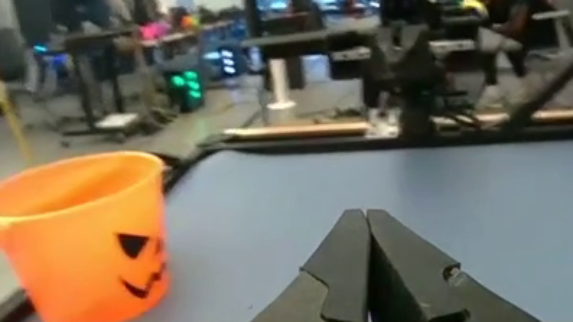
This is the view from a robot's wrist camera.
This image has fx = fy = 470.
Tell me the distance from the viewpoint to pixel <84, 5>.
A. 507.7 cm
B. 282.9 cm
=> A. 507.7 cm
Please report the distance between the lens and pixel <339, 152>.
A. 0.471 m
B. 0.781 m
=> B. 0.781 m
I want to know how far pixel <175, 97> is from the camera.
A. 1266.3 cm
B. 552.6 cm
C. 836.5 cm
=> B. 552.6 cm
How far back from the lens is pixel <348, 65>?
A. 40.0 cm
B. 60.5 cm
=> B. 60.5 cm
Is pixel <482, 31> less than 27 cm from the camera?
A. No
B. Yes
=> A. No
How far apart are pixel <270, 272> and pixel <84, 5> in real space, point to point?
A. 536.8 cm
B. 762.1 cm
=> A. 536.8 cm
